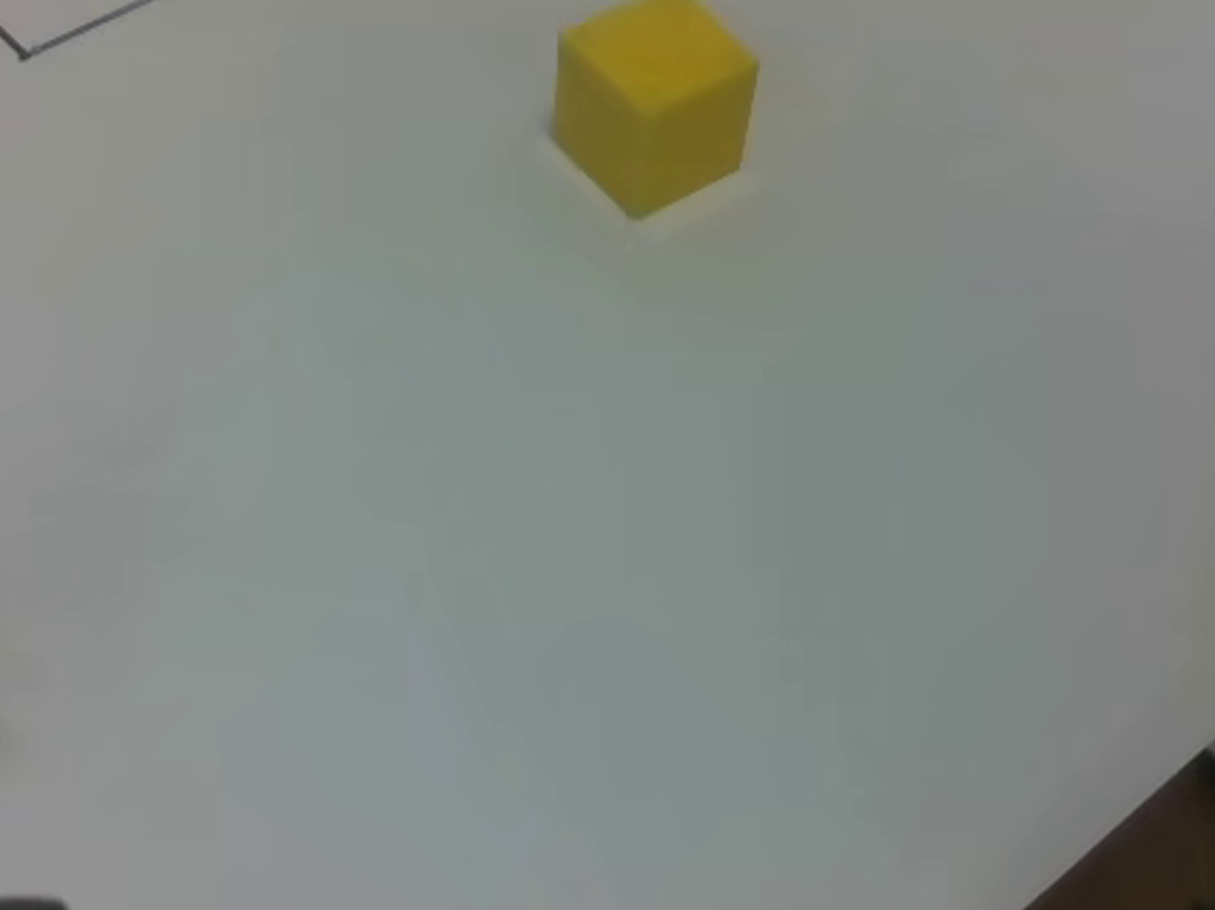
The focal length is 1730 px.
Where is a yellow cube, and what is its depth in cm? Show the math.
Position in the image: (653, 103)
Edge pixels: (558, 147), (749, 52)
Size in the image = sqrt((749 - 558)^2 + (147 - 52)^2) = 213 px
Physical size: about 5.9 cm
Distance from the camera = focal length * physical size / size in the image = 1730 * 5.9 / 213 = 47.9 cm
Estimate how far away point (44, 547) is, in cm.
40.5
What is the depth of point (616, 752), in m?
0.38
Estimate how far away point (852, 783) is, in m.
0.38
